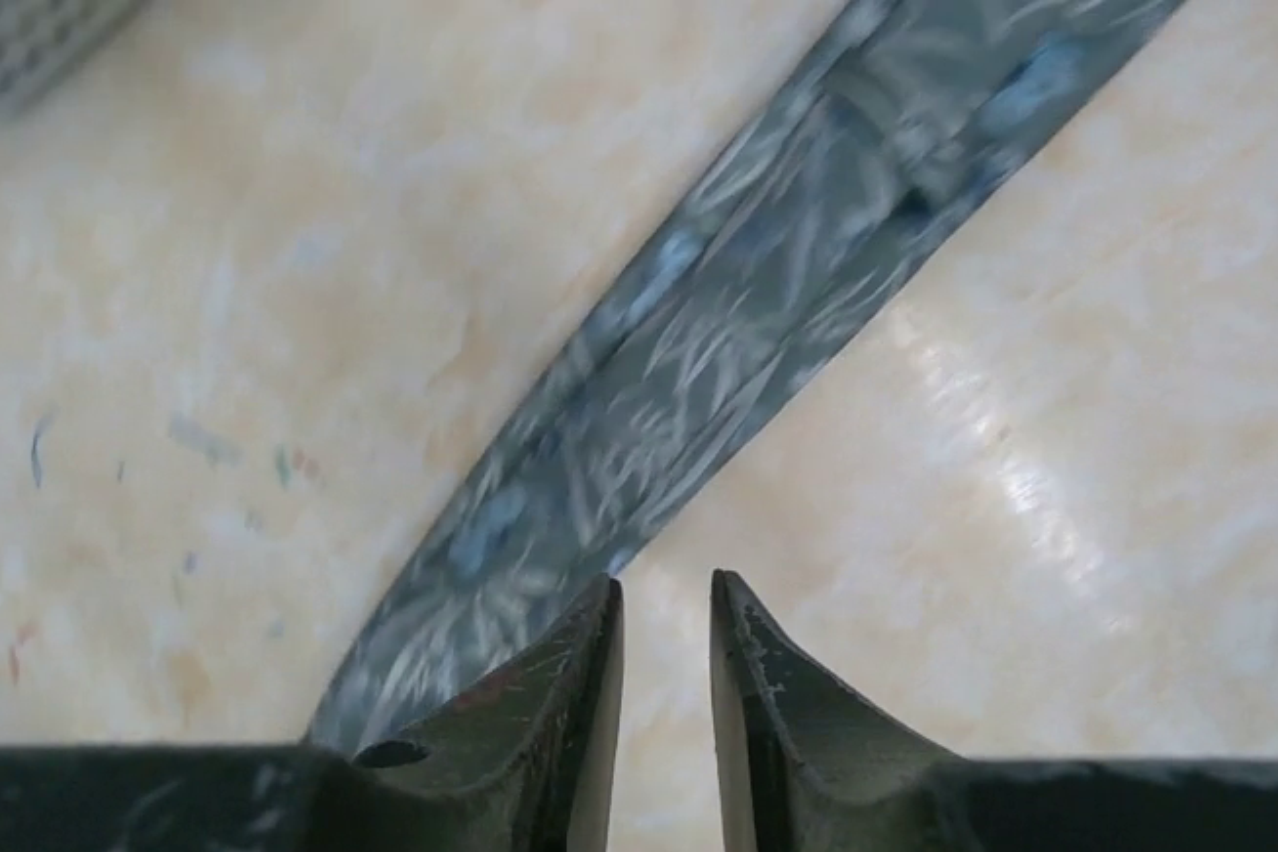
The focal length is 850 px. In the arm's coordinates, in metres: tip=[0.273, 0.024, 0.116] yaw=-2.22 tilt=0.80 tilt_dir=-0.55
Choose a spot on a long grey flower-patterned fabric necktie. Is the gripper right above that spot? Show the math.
Long grey flower-patterned fabric necktie: at (938, 86)
Spot straight below the gripper: (705, 518)
Offset right in the picture ≈ 0.061 m
Offset up in the picture ≈ 0.117 m
Picture right, in the arm's axes = (cos(yaw), sin(yaw)) = (cos(-2.22), sin(-2.22)) = (-0.605, -0.797)
Picture up, in the arm's axes = (-sin(yaw), cos(yaw)) = (0.797, -0.605)
Move = offset right × picture right + offset up × picture up = 0.061 × (-0.605, -0.797) + 0.117 × (0.797, -0.605) = (0.056, -0.119) m
New position = tip + move = (0.273, 0.024) + (0.056, -0.119) = (0.329, -0.095) m
Distance to move = √(0.056² + (-0.119)²) = 0.132 m
Lined up (within 0.02 m)? 0.132 ≥ 0.02, so no
